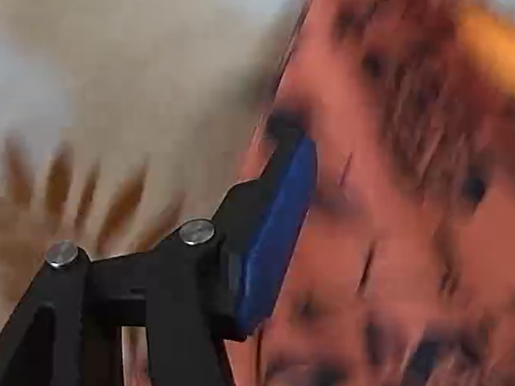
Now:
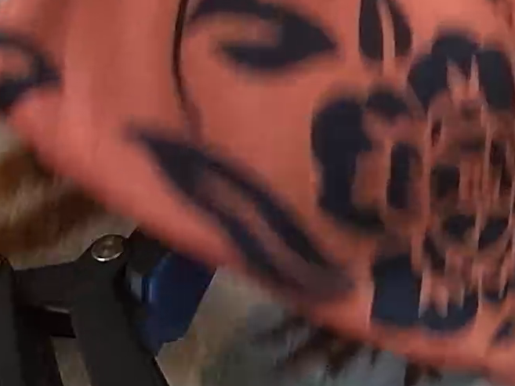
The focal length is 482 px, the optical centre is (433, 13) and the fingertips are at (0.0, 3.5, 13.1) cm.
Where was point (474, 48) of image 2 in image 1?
[446, 342]
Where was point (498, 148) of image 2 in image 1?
out of view
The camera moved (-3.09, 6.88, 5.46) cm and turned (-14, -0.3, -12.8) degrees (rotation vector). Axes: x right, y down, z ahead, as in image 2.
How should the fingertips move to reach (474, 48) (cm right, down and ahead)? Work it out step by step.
Match in image 1: (446, 342)
Lens distortion: too large to triangulate
Depth ≈ 11.4 cm
Right of the camera = (x - centre x) × depth / focal length = (474 - 433) × 11.4 / 482 = 1.0 cm
Down from the camera = (y - centre y) × depth / focal length = (48 - 13) × 11.4 / 482 = 0.8 cm
From the fingertips = (right, down, depth) - fingertips = (1.0, 0.8, 11.4) - (0.0, 3.5, 13.1) = (1.0, -2.7, -1.7) cm
Is that point where the fingertips would close? no
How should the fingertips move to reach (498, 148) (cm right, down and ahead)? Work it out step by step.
Match in image 1: out of view, so can't triangulate
Depth ≈ 11.5 cm
Right of the camera = (x - centre x) × depth / focal length = (498 - 433) × 11.5 / 482 = 1.6 cm
Down from the camera = (y - centre y) × depth / focal length = (148 - 13) × 11.5 / 482 = 3.2 cm
From the fingertips = (right, down, depth) - fingertips = (1.6, 3.2, 11.5) - (0.0, 3.5, 13.1) = (1.6, -0.3, -1.6) cm
Is that point where the fingertips would close? yes
